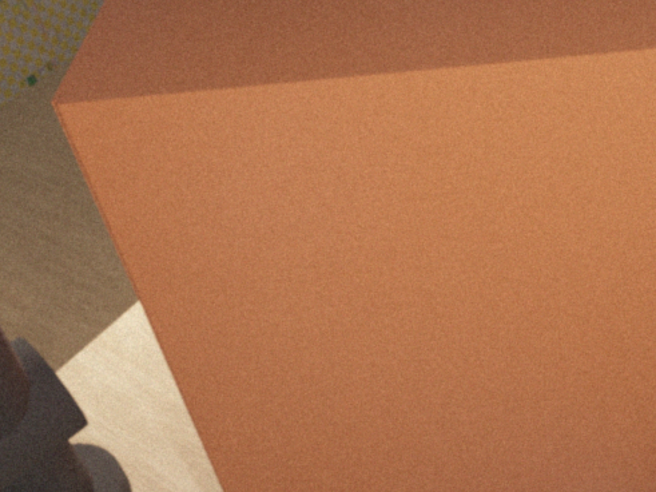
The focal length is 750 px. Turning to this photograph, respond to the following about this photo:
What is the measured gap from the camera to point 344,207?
359 mm

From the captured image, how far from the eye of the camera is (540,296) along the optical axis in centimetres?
39.8

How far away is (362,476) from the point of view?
1.697ft

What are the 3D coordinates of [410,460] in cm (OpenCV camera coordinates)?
(5.6, 14.4, 50.5)

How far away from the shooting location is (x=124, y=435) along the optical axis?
32.16 inches

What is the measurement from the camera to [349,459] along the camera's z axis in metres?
0.503

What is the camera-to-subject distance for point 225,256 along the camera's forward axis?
14.96 inches

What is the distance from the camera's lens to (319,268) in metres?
0.385

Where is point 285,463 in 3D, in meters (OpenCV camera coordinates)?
(-0.028, 0.144, 0.505)

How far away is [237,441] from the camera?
488mm

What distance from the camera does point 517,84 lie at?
0.313 meters

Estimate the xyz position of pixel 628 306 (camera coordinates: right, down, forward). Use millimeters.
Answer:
(166, 34, 403)

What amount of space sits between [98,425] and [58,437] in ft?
0.641
